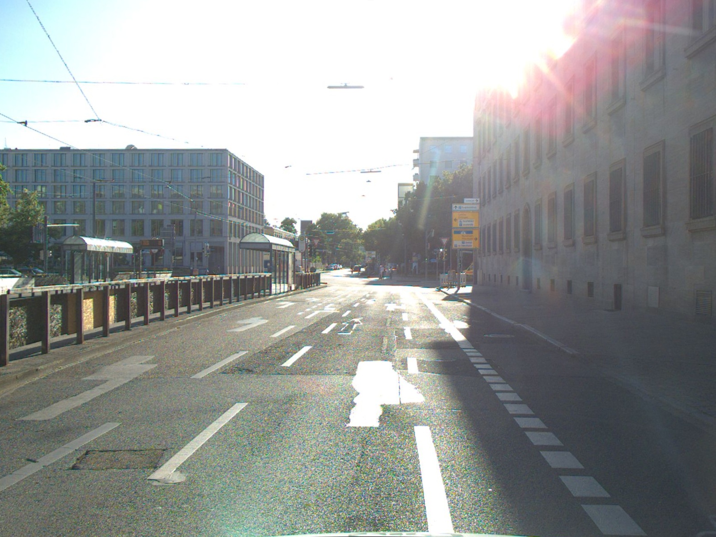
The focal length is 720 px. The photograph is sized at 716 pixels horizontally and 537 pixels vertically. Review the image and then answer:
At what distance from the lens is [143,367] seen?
36.1 ft

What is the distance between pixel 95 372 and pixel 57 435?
13.1 ft

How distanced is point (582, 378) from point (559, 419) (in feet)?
10.8

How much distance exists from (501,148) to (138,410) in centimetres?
4504

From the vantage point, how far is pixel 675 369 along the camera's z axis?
36.6ft

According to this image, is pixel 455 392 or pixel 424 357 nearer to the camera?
pixel 455 392

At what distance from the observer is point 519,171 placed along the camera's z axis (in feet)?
141

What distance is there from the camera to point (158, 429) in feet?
22.5

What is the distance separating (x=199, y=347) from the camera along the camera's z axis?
549 inches

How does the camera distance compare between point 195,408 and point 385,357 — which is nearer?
point 195,408

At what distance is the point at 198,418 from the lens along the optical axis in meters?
7.40

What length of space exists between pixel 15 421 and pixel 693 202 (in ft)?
51.5

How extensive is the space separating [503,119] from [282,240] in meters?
18.2

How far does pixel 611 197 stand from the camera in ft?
79.8

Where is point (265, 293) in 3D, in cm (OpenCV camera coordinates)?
(-443, 114, 3453)

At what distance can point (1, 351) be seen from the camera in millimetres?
10174

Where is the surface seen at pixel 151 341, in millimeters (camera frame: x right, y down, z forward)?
(-4351, 1453, 15257)

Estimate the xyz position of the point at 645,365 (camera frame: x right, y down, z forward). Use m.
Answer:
(4.68, 1.51, 11.73)

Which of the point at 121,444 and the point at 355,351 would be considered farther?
the point at 355,351

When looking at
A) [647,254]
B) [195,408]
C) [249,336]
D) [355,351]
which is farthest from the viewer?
[647,254]

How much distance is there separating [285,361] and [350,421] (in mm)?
4768

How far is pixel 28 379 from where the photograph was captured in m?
9.69

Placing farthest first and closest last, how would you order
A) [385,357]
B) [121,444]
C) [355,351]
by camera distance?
[355,351] → [385,357] → [121,444]
